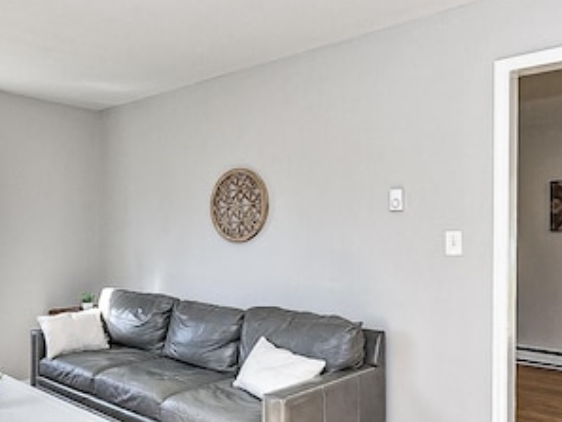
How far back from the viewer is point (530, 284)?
655 centimetres

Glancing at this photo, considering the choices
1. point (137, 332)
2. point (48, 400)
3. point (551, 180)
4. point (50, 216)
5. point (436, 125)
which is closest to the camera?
point (48, 400)

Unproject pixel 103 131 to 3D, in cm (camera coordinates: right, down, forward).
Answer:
(-165, -73, 527)

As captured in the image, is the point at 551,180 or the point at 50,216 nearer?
the point at 50,216

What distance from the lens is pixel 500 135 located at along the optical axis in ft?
10.1

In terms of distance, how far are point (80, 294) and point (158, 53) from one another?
2.38 m

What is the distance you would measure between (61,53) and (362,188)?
2059mm

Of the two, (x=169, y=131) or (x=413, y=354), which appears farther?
(x=169, y=131)

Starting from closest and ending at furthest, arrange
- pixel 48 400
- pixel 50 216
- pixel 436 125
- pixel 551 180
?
1. pixel 48 400
2. pixel 436 125
3. pixel 50 216
4. pixel 551 180

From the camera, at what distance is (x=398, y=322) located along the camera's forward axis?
3.37 meters

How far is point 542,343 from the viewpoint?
21.1 feet

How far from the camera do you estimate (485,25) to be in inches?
125

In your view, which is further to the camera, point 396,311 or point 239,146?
point 239,146

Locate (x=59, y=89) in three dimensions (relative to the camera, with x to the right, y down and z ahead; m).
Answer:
(-1.77, -0.97, 4.50)

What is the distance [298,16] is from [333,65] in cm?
53

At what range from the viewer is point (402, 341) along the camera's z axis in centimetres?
334

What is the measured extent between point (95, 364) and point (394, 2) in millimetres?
2690

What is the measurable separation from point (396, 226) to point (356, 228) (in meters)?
0.25

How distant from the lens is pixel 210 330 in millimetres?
3695

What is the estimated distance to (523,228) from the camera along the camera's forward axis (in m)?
6.63

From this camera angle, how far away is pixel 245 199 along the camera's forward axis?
4.10 m

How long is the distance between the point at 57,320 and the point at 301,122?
2.15 meters

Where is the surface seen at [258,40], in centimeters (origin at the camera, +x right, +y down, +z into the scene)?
(-16, -101, 361)
